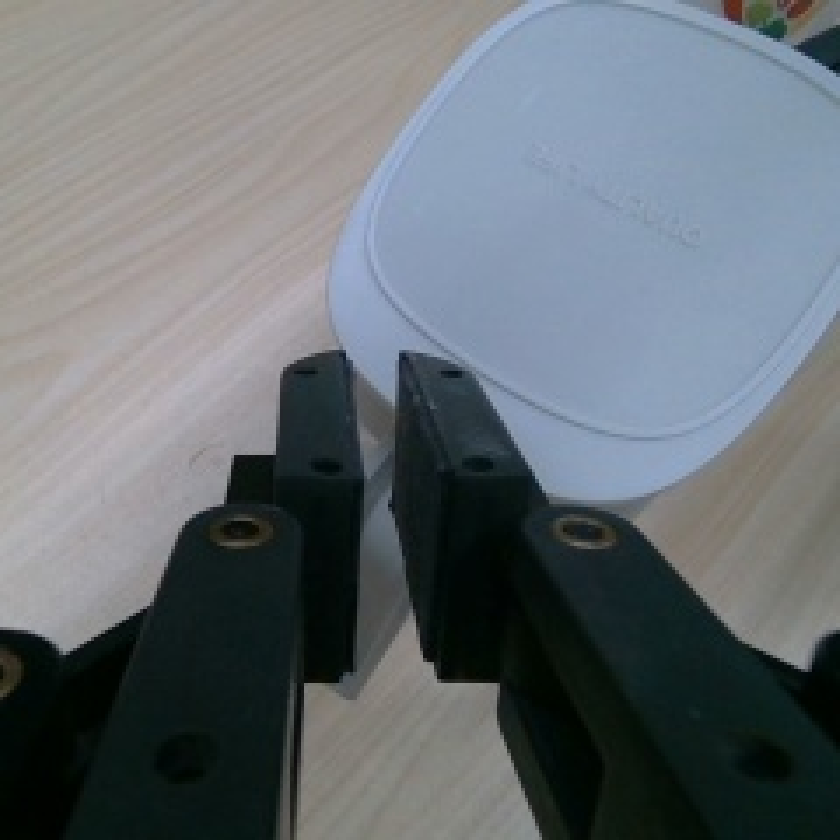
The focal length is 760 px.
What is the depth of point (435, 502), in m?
0.083
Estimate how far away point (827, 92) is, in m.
0.122
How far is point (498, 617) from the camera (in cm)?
8.3
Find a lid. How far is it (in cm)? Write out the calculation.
Position in the image: (614, 232)
Edge pixels: (412, 122), (807, 348)
Apparent span = √((807 - 412)² + (348 - 122)²) = 455 px
True span ≈ 7.8 cm
Depth = focal length × true span / apparent span = 760 × 7.8 / 455 = 13.0 cm
